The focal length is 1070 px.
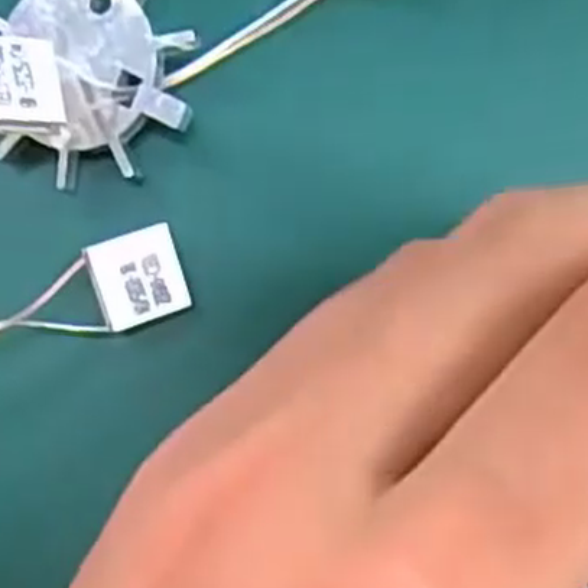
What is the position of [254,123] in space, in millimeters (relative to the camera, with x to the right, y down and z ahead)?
(-7, -31, 203)

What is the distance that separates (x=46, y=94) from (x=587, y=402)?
103mm

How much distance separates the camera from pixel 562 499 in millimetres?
115

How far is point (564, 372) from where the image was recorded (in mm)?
117

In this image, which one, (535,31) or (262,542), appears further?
(535,31)

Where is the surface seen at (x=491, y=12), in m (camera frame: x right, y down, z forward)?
(0.035, -0.050, 0.206)

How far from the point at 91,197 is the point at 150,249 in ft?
0.06

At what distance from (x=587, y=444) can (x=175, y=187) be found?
10.6cm

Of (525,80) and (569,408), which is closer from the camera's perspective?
(569,408)

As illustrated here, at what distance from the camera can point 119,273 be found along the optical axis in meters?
0.19

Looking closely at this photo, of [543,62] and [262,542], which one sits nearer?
[262,542]

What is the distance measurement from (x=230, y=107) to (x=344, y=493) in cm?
9.7

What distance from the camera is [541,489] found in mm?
114

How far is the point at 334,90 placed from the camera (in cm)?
20.6

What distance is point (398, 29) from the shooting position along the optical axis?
8.10 inches

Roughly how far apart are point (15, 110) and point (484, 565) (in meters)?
0.10

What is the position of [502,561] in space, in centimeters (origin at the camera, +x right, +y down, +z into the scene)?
(2.2, 2.8, 11.3)

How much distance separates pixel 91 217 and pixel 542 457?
0.361 ft

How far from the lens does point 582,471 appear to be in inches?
4.52

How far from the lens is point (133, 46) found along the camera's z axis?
0.19 m

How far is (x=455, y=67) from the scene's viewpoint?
209 millimetres
